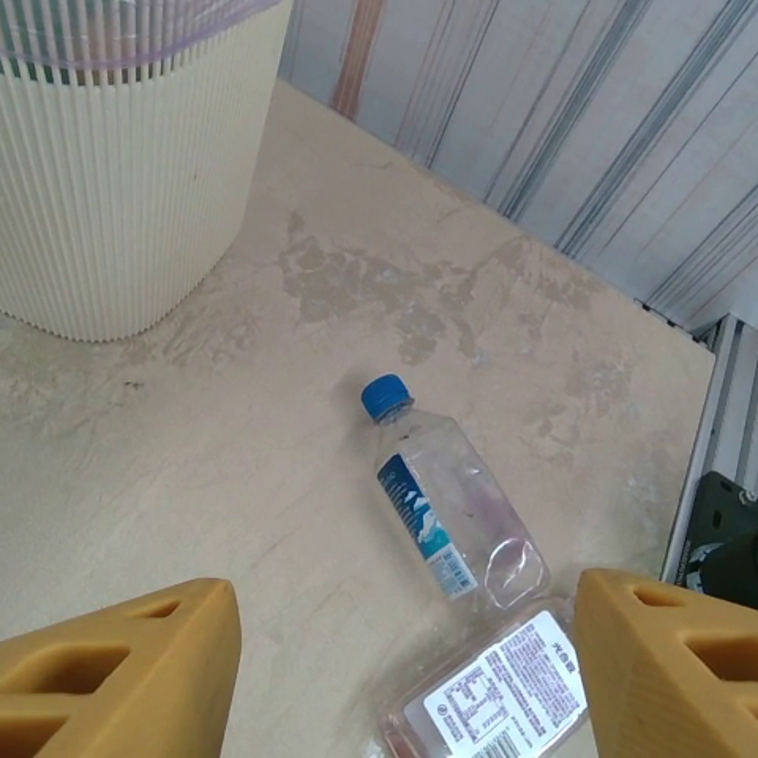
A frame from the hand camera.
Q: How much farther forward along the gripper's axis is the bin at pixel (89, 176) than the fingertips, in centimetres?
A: 23.2 cm.
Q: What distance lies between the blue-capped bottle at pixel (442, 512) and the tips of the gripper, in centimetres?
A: 27.2 cm.
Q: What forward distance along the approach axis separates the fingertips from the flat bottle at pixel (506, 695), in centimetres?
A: 14.8 cm.
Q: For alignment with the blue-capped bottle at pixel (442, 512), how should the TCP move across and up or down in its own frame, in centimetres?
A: Right 2.5 cm, down 15.9 cm.
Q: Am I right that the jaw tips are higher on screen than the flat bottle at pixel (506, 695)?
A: Yes.
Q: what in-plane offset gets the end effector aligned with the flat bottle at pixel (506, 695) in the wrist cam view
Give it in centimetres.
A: Right 5.6 cm, down 22.3 cm.
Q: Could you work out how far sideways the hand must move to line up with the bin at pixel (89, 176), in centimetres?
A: Left 14.8 cm.
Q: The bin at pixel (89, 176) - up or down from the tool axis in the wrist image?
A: Up.
